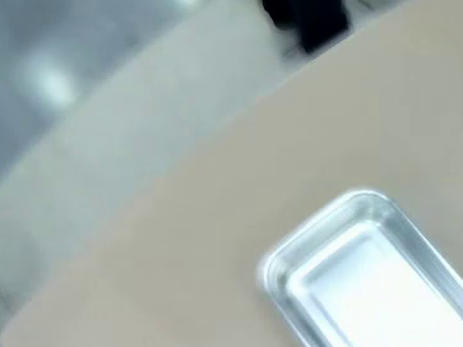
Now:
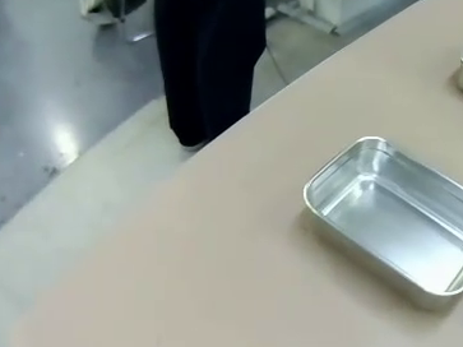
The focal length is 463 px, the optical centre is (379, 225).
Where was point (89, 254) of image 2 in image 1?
[69, 263]
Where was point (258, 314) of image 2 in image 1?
out of view
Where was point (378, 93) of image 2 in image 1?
[425, 87]
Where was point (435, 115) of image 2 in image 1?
out of view
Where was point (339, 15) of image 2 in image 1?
out of view
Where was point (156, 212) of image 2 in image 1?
[132, 226]
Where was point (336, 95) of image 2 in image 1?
[369, 83]
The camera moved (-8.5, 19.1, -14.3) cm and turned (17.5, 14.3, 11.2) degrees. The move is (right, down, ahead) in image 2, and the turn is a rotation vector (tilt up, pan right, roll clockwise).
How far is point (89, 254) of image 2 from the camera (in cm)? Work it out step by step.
Match in image 1: (69, 263)
Lens distortion: too large to triangulate
Estimated depth ~ 42.8 cm
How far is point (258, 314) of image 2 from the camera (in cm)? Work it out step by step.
Match in image 1: out of view, so can't triangulate
Estimated depth ~ 42.5 cm
